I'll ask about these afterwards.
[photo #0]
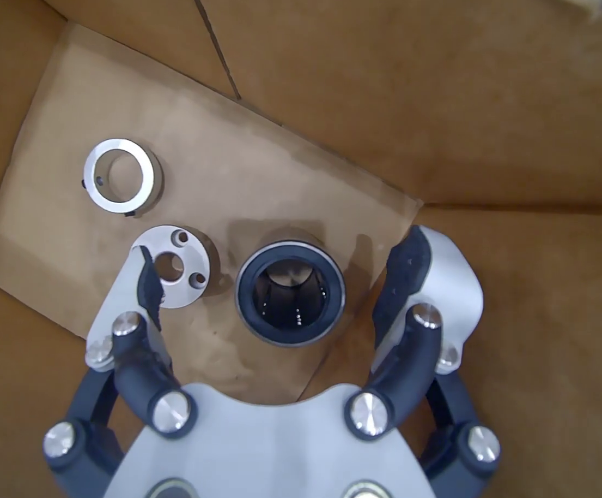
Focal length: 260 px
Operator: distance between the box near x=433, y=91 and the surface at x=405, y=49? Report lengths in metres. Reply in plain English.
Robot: 0.015 m
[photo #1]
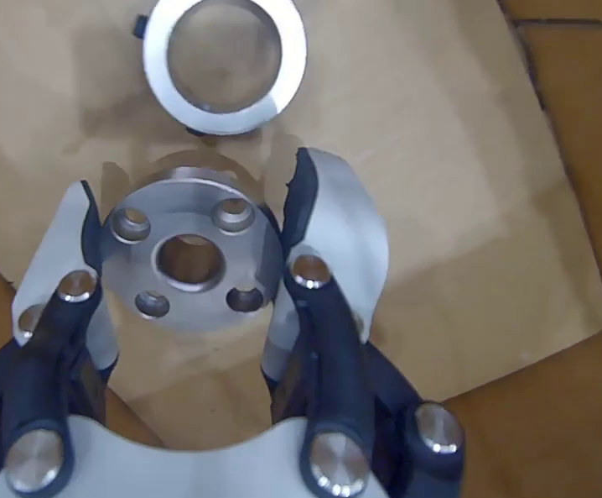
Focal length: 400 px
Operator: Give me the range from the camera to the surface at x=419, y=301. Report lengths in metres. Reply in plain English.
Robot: 0.185 m or so.
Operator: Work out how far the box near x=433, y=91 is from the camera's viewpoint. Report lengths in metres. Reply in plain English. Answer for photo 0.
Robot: I'd say 0.071 m.
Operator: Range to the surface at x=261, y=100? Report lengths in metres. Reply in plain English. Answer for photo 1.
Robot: I'd estimate 0.118 m.
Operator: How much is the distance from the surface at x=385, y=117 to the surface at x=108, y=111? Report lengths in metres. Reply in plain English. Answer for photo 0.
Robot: roughly 0.181 m
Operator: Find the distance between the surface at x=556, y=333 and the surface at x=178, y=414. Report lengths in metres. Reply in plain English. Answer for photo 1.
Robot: I get 0.178 m.
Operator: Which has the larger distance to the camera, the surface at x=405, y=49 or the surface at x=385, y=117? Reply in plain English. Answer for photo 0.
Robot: The surface at x=385, y=117 is further.
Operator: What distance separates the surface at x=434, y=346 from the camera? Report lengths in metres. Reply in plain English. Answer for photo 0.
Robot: Around 0.070 m.
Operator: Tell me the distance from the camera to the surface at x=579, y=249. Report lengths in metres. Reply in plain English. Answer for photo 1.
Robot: It's 0.184 m away.
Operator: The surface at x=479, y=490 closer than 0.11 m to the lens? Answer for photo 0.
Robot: Yes
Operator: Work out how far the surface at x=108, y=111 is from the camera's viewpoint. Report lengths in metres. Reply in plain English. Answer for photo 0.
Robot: The surface at x=108, y=111 sits about 0.159 m away.
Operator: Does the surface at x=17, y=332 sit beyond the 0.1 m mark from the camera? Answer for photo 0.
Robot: Yes
